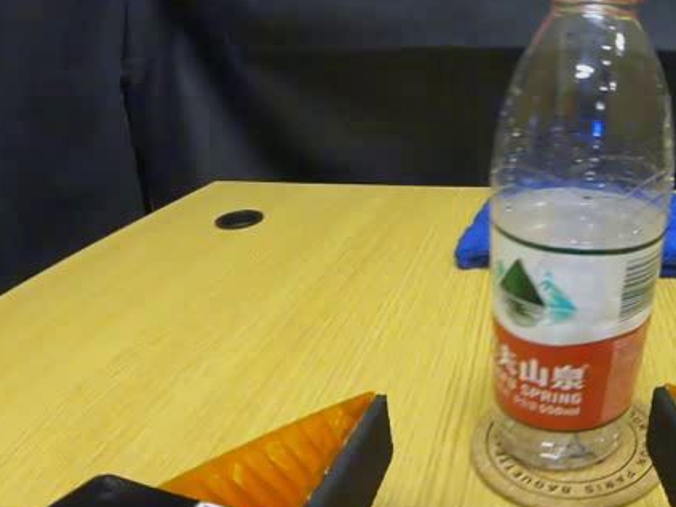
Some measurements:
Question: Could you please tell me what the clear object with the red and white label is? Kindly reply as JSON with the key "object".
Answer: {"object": "water bottle"}

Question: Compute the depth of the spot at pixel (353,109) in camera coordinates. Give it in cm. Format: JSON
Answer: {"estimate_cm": 55.3}

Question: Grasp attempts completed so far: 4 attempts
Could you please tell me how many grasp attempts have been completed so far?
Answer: 4 attempts

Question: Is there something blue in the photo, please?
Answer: Yes, there is.

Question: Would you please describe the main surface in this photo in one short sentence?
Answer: It is a light yellowish wooden table.

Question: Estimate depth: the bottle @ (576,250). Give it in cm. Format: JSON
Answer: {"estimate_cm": 12.3}

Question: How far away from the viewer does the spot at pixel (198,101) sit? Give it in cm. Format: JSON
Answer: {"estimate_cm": 67.6}

